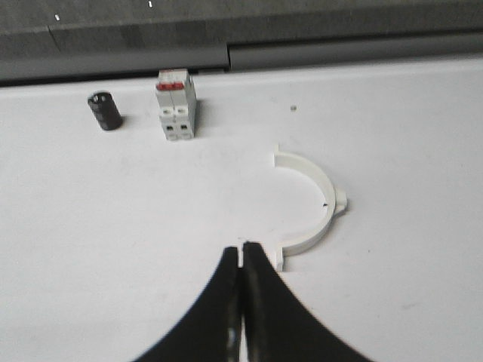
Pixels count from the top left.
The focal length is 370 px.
If the end effector should aim straight at the breaker, what in-plane move is needed in centimeters? Digits only. Positive means left and down.
Answer: (7.9, -1.2)
Estimate how much forward motion is left before the fingertips draw level with the breaker. [centimeters] Digits only.
Answer: 33.8
